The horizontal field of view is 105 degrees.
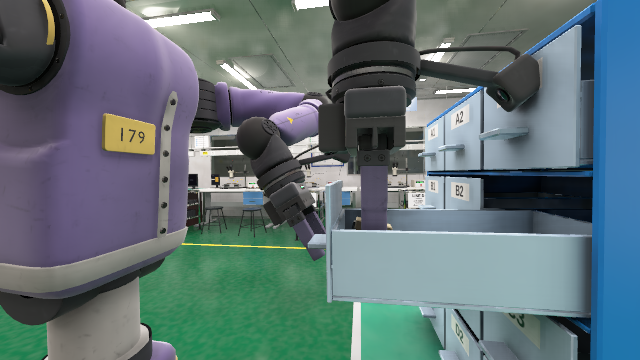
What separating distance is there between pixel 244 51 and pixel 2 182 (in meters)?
3.375

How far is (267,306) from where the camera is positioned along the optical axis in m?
1.933

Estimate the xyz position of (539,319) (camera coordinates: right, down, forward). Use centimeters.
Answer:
(13.7, 8.7, 15.4)

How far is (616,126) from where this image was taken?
0.117 m

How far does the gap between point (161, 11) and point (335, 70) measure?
9.985 ft

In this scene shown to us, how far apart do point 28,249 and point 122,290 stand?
0.124 meters

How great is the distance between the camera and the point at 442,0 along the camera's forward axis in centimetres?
224.0

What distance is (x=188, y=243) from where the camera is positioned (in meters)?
3.760

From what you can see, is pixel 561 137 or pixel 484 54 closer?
pixel 561 137

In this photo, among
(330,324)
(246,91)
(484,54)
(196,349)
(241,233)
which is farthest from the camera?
(241,233)

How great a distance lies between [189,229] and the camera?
186.40 inches

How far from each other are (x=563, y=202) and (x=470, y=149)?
0.162 metres

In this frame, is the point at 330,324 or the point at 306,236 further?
the point at 330,324

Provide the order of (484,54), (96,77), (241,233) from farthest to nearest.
(241,233) > (484,54) > (96,77)

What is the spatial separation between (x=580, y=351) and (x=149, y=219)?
473 mm

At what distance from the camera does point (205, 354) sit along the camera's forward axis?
56.13 inches

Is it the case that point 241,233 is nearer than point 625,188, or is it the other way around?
point 625,188

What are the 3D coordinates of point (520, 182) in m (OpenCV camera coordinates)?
(0.327, 0.004, 0.400)

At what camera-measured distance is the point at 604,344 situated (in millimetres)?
120

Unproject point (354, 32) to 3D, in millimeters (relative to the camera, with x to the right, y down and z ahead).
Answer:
(24, -101, 169)

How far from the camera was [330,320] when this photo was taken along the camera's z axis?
1.736 m

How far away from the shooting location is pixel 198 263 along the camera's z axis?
9.514ft

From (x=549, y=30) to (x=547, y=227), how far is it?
3.891 metres
